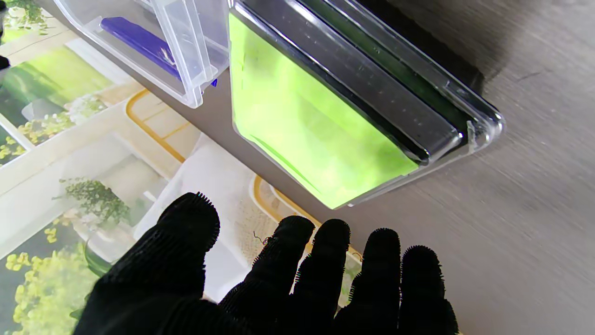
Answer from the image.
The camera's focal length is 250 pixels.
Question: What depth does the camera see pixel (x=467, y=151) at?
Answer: 0.114 metres

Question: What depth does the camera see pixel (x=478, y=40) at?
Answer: 0.119 metres

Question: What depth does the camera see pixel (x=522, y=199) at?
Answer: 0.165 metres

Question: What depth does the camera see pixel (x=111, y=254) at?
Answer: 0.361 metres

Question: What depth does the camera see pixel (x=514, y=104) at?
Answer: 0.129 metres

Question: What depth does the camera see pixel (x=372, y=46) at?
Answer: 0.107 metres

